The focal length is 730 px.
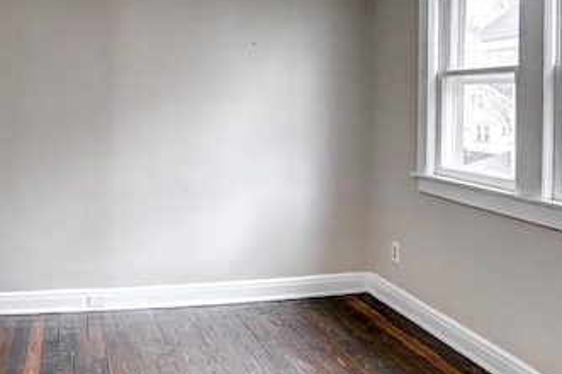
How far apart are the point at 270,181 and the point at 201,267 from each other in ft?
2.48

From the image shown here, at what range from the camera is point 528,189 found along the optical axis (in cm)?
340

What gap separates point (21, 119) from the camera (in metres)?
4.53

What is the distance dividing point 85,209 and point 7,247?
543 mm

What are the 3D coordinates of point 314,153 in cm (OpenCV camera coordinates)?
(23, -23, 507)

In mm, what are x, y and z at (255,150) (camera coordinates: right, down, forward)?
(-177, -248, 4951)

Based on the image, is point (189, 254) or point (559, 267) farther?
point (189, 254)

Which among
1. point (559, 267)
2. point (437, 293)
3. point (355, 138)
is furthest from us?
point (355, 138)

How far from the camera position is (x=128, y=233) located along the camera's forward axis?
476cm

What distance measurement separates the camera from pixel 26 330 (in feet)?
14.0

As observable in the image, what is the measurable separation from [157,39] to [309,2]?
3.53ft

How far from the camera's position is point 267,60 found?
194 inches

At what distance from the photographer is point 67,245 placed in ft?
15.3

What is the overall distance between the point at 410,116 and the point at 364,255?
1136 mm

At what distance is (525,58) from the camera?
342cm

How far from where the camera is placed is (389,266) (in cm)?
494

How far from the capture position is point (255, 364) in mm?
3783

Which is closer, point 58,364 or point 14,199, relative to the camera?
point 58,364

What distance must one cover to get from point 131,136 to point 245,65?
2.95 feet

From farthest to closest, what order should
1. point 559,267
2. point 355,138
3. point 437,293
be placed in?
point 355,138, point 437,293, point 559,267

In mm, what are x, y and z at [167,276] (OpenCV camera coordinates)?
(-765, 597, 4841)

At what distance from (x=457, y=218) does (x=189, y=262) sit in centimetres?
182
